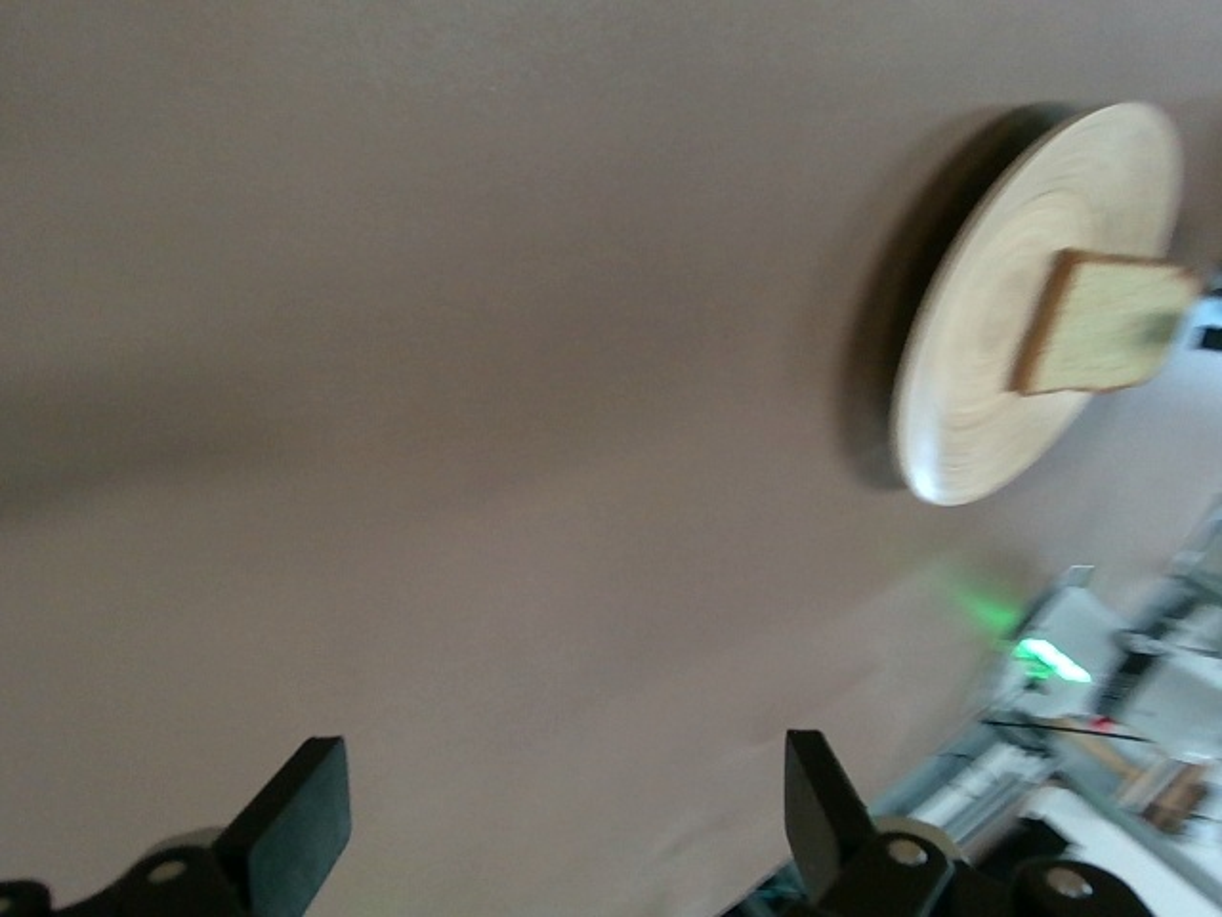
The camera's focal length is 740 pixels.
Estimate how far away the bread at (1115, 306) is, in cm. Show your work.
Physical size ≈ 12.2 cm
Edge pixels: (1083, 390), (1134, 258)
Apparent size = √((1134 - 1083)² + (390 - 258)²) = 142 px
Distance from the camera = focal length × physical size / apparent size = 740 × 12.2 / 142 = 63.6 cm
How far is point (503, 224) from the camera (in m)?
0.30
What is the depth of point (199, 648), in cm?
31.6
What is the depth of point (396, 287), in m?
0.29
